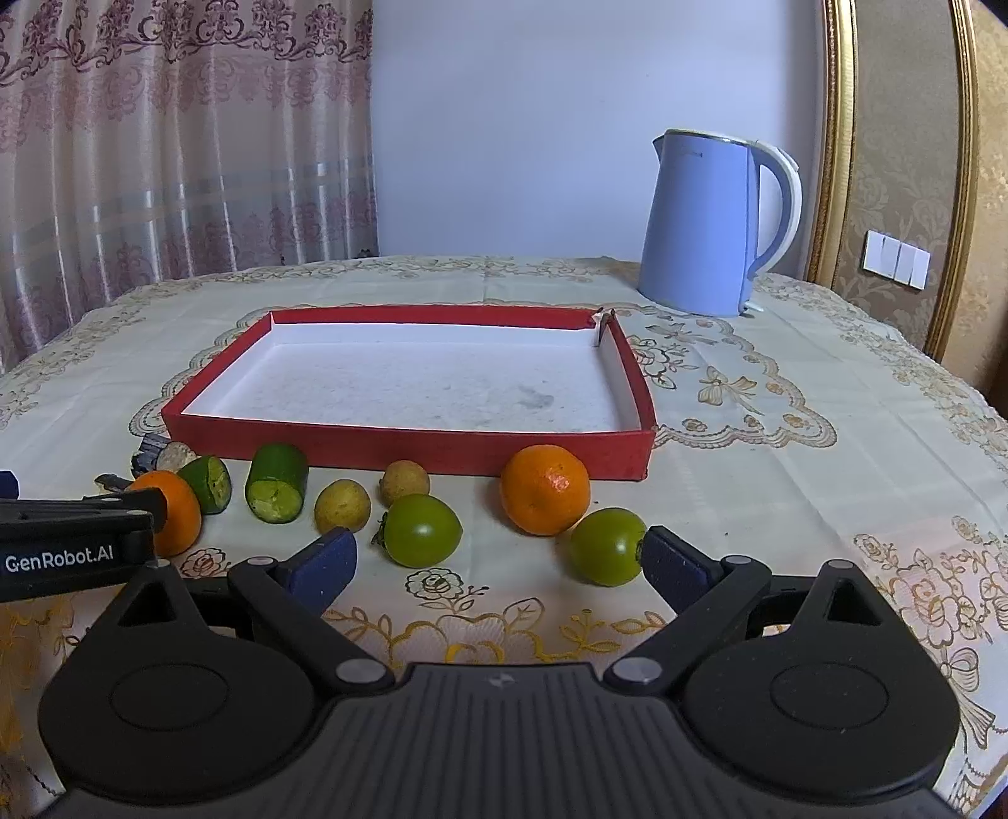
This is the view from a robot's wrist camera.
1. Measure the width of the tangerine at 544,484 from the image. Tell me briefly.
Looks like 1.7 inches.
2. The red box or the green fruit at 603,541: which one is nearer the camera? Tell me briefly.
The green fruit, it seems.
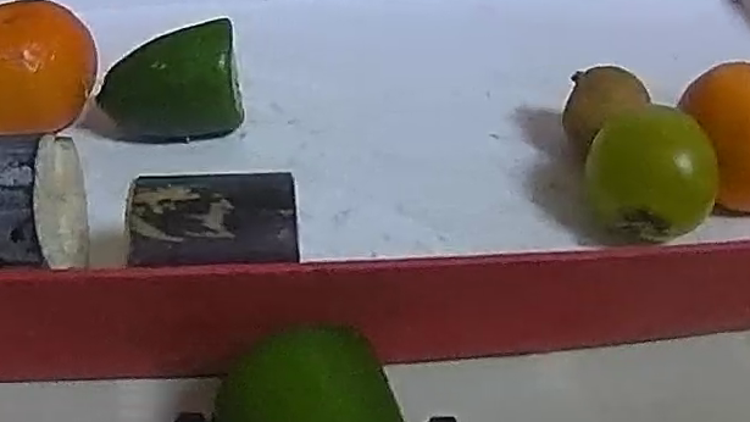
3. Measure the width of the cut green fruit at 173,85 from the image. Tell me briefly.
Looks like 1.5 inches.
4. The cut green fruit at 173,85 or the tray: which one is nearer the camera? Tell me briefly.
The cut green fruit, it seems.
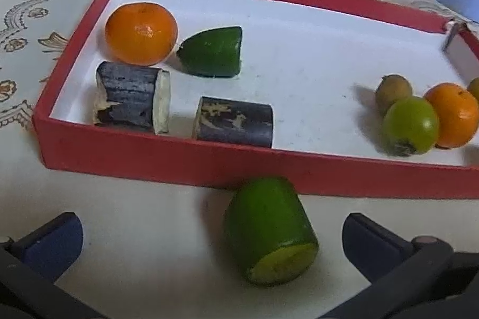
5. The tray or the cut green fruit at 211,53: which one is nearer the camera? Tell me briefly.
The cut green fruit, it seems.
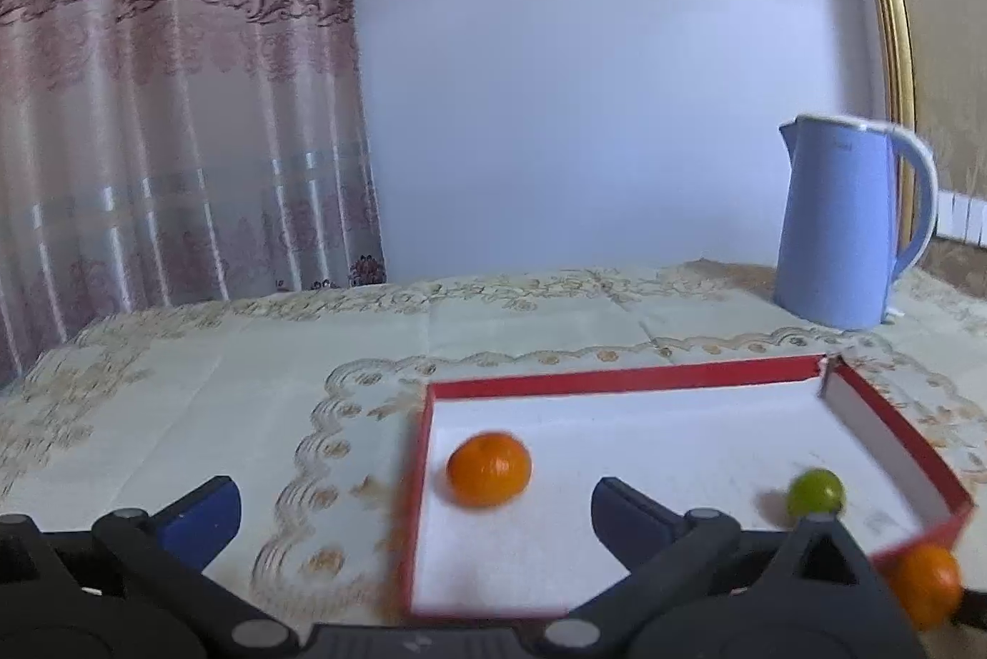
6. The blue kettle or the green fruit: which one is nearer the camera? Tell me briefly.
The green fruit, it seems.
